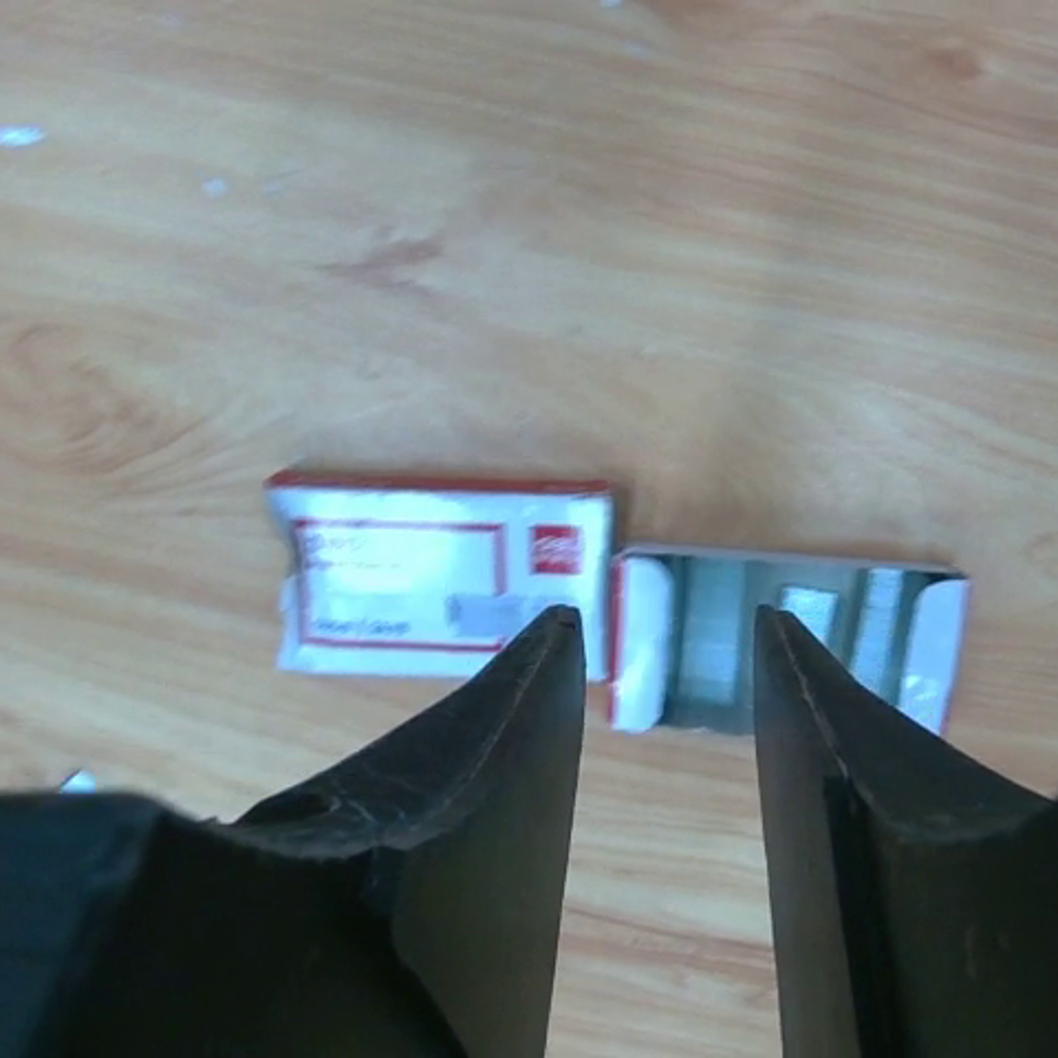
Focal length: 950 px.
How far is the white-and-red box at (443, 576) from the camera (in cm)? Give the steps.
Physical span ≈ 6.3 cm
Opposite edges: (288, 571), (606, 582)
Span in pixels = √((606 - 288)² + (582 - 571)²) = 318 px
Distance from the camera = focal length × physical span / span in pixels = 950 × 6.3 / 318 = 18.8 cm
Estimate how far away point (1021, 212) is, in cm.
17.7
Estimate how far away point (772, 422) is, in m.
0.189
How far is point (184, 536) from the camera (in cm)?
19.8
